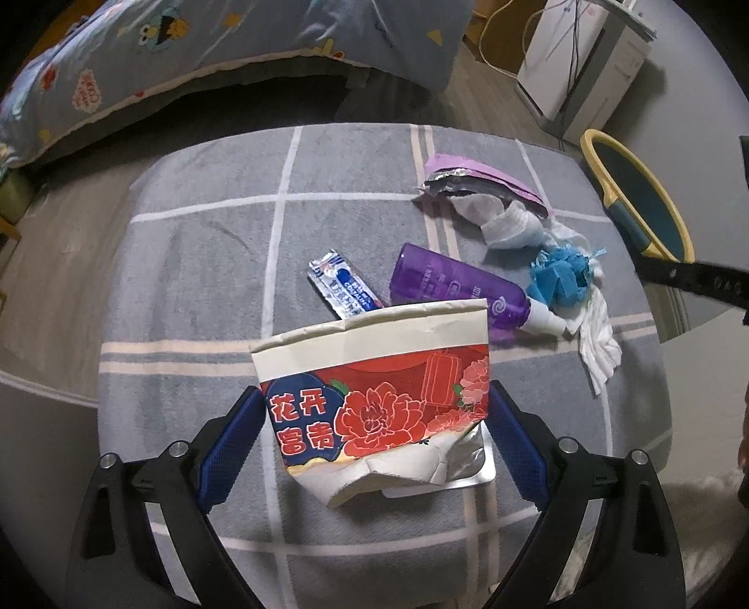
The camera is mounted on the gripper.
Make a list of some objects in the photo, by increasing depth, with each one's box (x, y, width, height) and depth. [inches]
1. purple bottle: [389, 243, 177, 98]; 6.4 in
2. crumpled blue plastic: [526, 244, 67, 64]; 6.6 in
3. crumpled white tissue: [450, 194, 172, 201]; 7.2 in
4. pink foil wrapper: [424, 153, 129, 63]; 8.5 in

